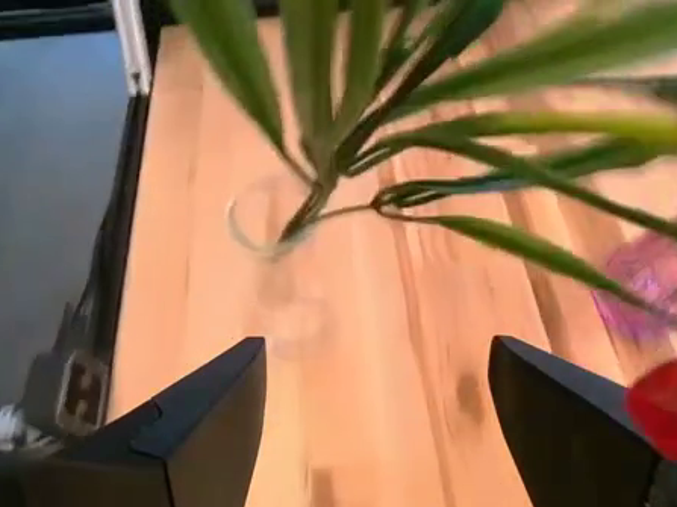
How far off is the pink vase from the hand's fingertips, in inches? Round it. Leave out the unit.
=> 11
